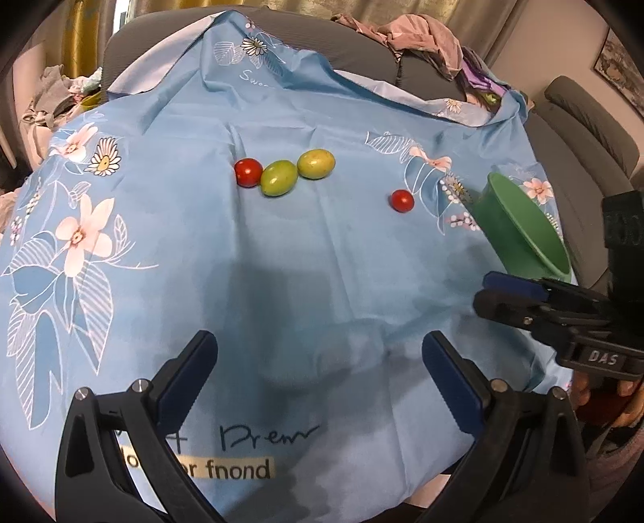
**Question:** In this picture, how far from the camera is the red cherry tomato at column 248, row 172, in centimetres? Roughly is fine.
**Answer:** Close to 22 centimetres.

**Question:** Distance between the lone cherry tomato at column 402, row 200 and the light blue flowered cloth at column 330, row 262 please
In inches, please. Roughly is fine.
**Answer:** About 5 inches.

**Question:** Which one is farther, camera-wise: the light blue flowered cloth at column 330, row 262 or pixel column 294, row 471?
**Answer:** It would be the light blue flowered cloth at column 330, row 262.

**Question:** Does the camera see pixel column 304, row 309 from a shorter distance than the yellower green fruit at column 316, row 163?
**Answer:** yes

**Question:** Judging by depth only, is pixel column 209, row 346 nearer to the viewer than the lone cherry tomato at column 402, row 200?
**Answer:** yes

